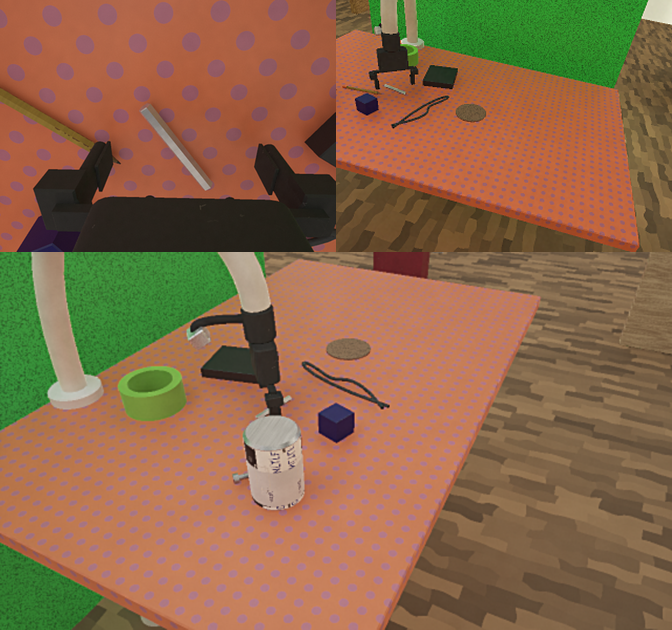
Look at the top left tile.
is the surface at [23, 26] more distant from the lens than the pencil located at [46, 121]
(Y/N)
N
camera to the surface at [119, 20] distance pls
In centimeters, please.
13.2 centimeters from the camera.
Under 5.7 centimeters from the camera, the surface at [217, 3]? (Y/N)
N
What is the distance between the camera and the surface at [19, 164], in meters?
Roughly 0.182 meters from the viewpoint.
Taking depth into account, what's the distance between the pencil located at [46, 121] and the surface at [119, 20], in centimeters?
approx 8.2 centimeters
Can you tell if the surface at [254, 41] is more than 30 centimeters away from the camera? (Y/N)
N
